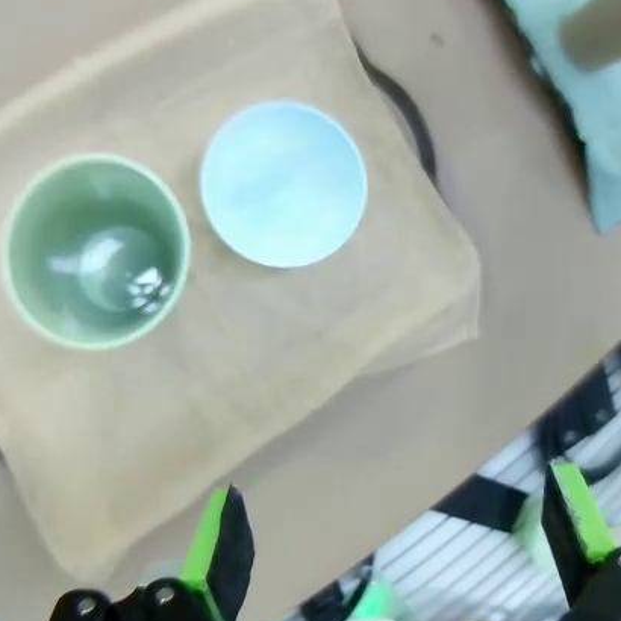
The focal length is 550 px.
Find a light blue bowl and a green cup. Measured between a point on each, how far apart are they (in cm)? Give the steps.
Light blue bowl: at (283, 170), depth ≈ 36.3 cm
Green cup: at (99, 241), depth ≈ 36.2 cm
Gap in the image plane ≈ 14.2 cm
Depth gap = 36.3 − 36.2 = 0.1 cm
Straight-line distance = √(gap in the image plane² + depth gap²) = √(14.2² + 0.1²) = 14.2 cm
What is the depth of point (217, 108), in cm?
39.4
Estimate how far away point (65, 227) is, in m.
0.297
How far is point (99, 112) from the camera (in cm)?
36.2
